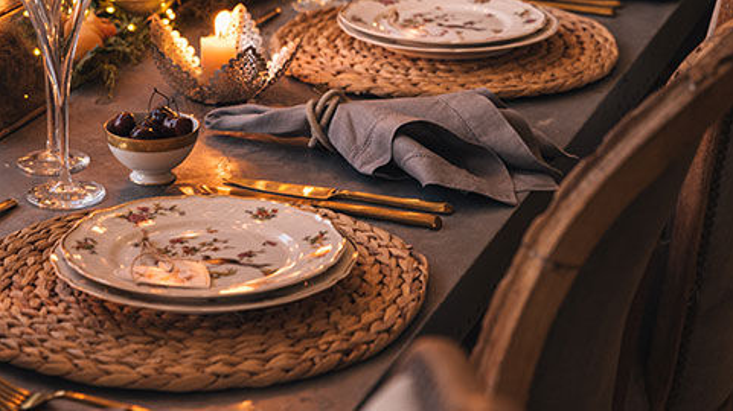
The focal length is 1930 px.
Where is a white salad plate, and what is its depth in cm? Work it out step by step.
Position in the image: (208, 303)
Edge pixels: (64, 282), (351, 270)
Size in pixels = sqrt((351 - 64)^2 + (282 - 270)^2) = 287 px
Physical size ≈ 22.0 cm
Distance from the camera = focal length * physical size / size in pixels = 1930 * 22.0 / 287 = 147.9 cm
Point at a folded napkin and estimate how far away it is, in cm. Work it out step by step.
Position in the image: (416, 139)
Edge pixels: (212, 111), (563, 157)
Size in pixels = sqrt((563 - 212)^2 + (157 - 111)^2) = 354 px
Physical size ≈ 32.1 cm
Distance from the camera = focal length * physical size / size in pixels = 1930 * 32.1 / 354 = 175.0 cm
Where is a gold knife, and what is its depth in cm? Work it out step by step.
Position in the image: (329, 206)
Edge pixels: (180, 187), (439, 221)
Size in pixels = sqrt((439 - 180)^2 + (221 - 187)^2) = 261 px
Physical size ≈ 22.4 cm
Distance from the camera = focal length * physical size / size in pixels = 1930 * 22.4 / 261 = 165.6 cm
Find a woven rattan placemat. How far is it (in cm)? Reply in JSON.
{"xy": [172, 341], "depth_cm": 144.8}
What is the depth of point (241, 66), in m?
1.89
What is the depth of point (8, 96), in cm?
185.6
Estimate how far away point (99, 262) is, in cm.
151.7
